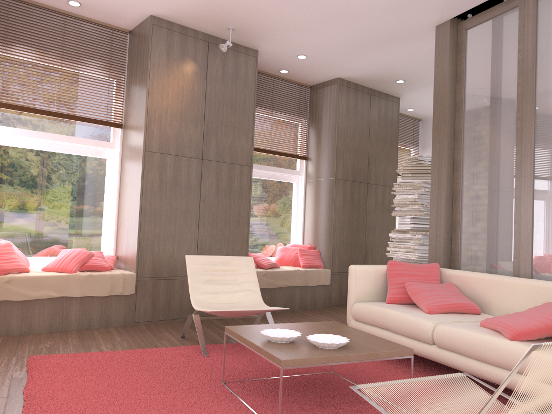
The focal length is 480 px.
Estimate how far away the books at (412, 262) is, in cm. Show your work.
Opposite edges: (397, 261), (427, 262)
True size ~ 38.3 cm
Apparent size = sqrt((427 - 397)**2 + (262 - 261)**2) = 30 px
Depth = focal length * true size / apparent size = 480 * 38.3 / 30 = 612.8 cm
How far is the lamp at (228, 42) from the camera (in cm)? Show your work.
Opposite edges: (234, 28), (222, 51)
True size ~ 28.7 cm
Apparent size = sqrt((234 - 222)**2 + (51 - 28)**2) = 26 px
Depth = focal length * true size / apparent size = 480 * 28.7 / 26 = 529.8 cm
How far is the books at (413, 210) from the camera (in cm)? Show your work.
Opposite edges: (393, 210), (429, 211)
True size ~ 46.5 cm
Apparent size = sqrt((429 - 393)**2 + (211 - 210)**2) = 36 px
Depth = focal length * true size / apparent size = 480 * 46.5 / 36 = 620.0 cm
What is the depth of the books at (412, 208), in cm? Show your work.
Opposite edges: (395, 207), (430, 207)
True size ~ 44.9 cm
Apparent size = 430 - 395 = 35 px
Depth = focal length * true size / apparent size = 480 * 44.9 / 35 = 615.8 cm
